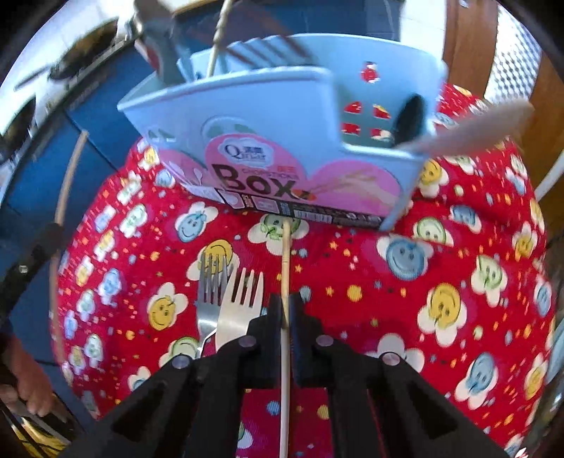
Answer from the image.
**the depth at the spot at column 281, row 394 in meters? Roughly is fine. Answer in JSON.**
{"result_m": 0.10}

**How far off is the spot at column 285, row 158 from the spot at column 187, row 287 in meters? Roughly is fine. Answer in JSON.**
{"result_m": 0.11}

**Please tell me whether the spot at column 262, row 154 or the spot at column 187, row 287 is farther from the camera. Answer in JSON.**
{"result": "spot at column 187, row 287"}

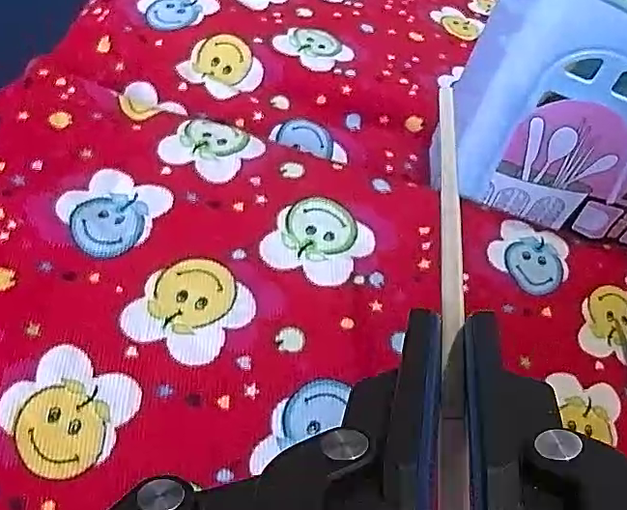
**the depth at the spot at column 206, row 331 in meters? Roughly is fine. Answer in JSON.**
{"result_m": 0.18}

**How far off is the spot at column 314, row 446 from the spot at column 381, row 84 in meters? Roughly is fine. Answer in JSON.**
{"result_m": 0.23}

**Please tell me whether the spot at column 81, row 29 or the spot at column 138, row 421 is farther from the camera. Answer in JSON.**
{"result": "spot at column 81, row 29"}

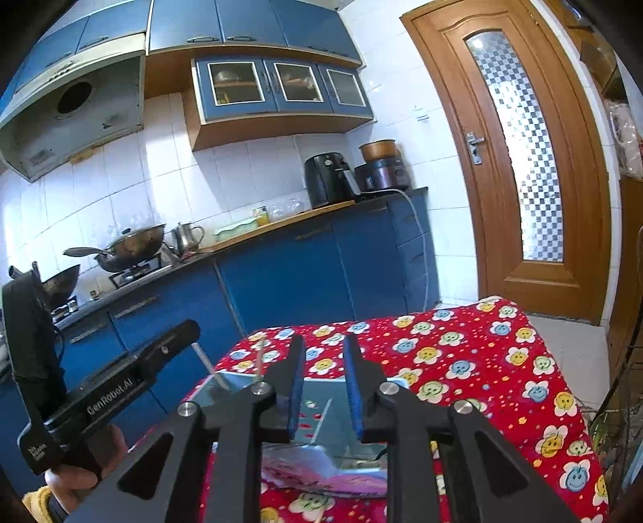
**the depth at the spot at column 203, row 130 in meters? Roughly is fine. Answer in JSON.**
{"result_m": 0.85}

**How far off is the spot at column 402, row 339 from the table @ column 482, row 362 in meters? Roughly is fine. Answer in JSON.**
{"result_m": 0.14}

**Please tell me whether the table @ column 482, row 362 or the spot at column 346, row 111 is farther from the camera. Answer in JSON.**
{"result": "spot at column 346, row 111"}

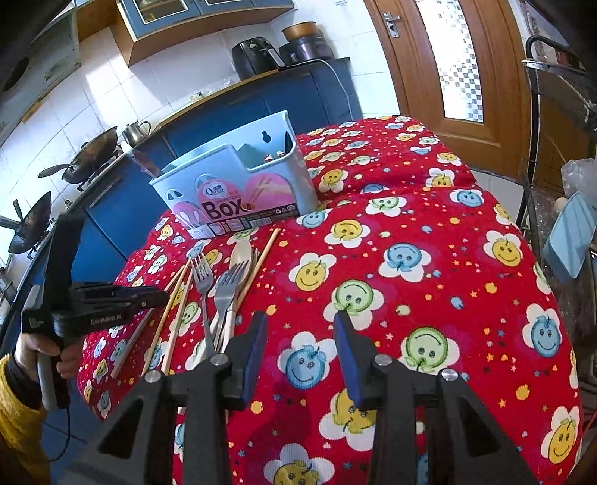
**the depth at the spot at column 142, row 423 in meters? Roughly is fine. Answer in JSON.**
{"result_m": 0.04}

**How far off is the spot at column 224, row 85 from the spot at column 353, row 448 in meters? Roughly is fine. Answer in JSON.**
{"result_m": 1.33}

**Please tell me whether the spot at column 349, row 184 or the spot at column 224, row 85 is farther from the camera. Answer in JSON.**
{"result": "spot at column 224, row 85"}

